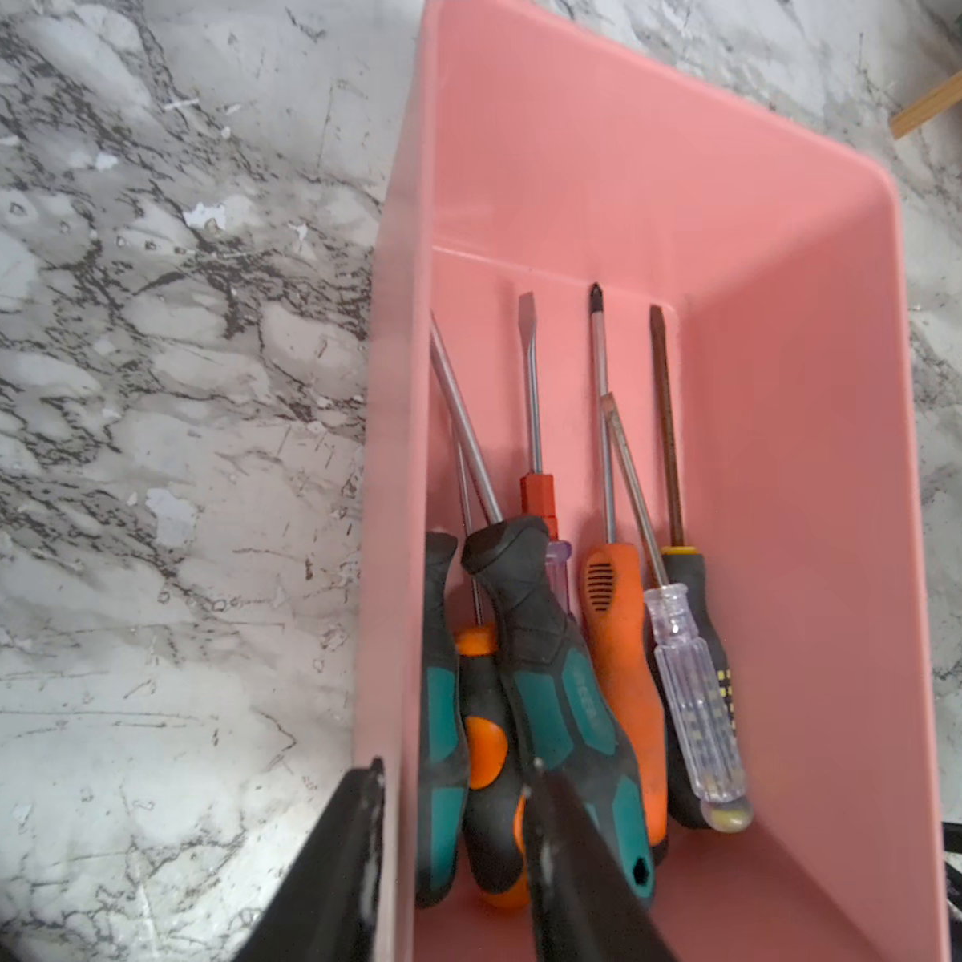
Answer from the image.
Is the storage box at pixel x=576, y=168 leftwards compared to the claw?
No
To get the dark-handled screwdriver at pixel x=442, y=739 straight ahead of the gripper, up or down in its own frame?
Down
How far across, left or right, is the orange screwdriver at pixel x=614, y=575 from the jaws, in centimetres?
5.5cm right
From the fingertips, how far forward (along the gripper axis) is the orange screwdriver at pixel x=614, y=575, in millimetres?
About 90mm
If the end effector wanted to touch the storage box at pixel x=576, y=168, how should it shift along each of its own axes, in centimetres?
3.7cm right / 9.6cm up / 12.3cm forward
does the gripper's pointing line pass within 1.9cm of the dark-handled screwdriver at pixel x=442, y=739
No
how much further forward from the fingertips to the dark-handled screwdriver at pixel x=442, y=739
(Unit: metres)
About 0.041m
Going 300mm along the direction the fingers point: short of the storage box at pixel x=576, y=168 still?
No
